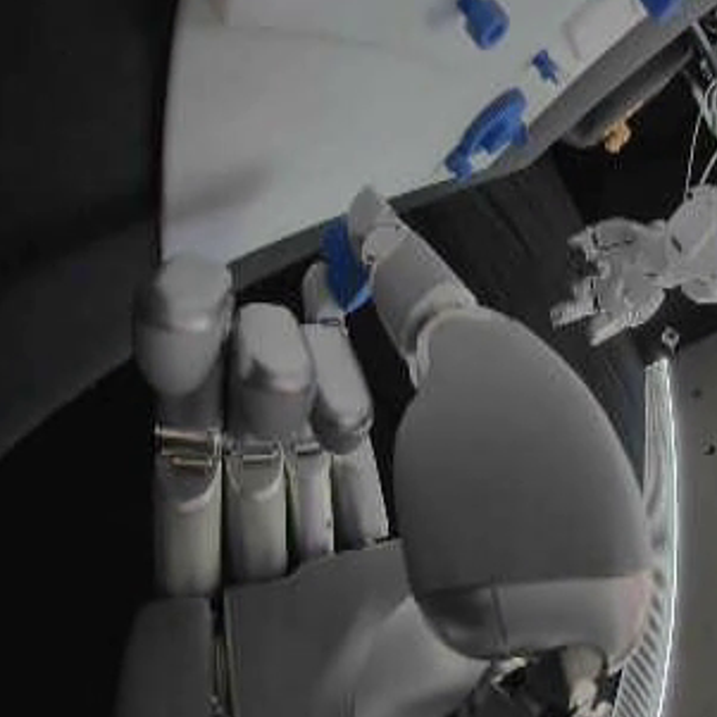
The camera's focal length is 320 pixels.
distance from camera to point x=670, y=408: 1.58 metres
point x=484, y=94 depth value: 0.18 metres
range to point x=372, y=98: 0.12 metres
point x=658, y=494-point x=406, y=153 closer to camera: Point x=406, y=153
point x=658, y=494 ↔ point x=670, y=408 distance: 0.63 metres
